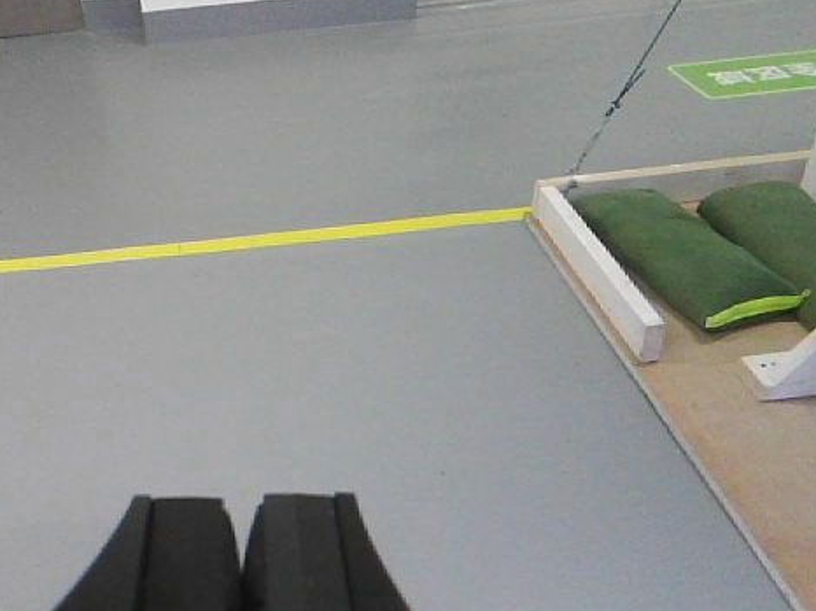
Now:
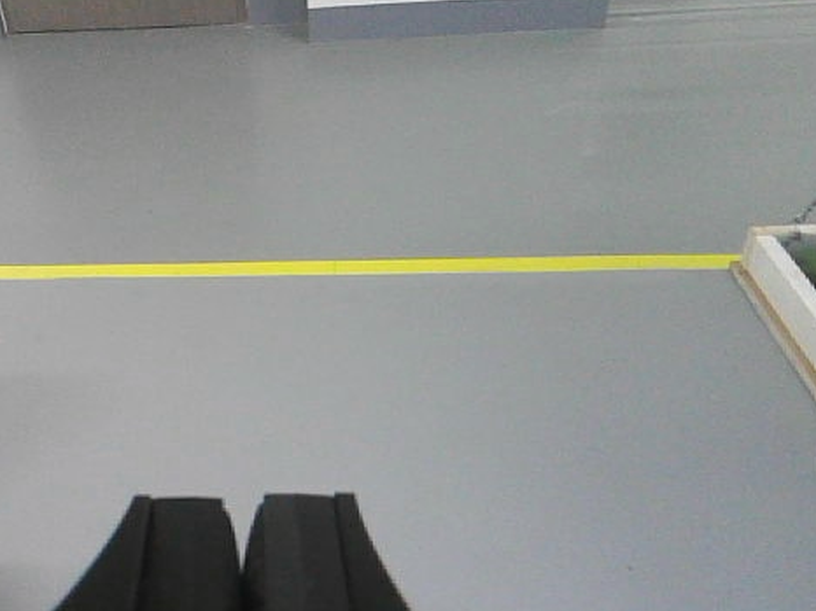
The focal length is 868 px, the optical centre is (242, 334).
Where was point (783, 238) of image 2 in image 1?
[563, 188]
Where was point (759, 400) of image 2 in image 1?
[548, 326]
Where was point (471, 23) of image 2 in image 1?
[296, 20]
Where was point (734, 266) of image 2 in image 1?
[527, 217]
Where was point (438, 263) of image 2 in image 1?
[274, 237]
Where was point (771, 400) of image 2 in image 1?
[558, 325]
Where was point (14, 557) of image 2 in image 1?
out of view
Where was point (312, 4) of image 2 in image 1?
[146, 8]
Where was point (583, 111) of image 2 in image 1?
[399, 93]
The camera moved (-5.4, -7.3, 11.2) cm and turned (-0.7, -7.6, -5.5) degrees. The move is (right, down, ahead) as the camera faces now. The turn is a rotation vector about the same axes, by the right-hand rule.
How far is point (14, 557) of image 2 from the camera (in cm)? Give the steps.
In image 1: out of view, so can't triangulate
Depth ≈ 123.8 cm
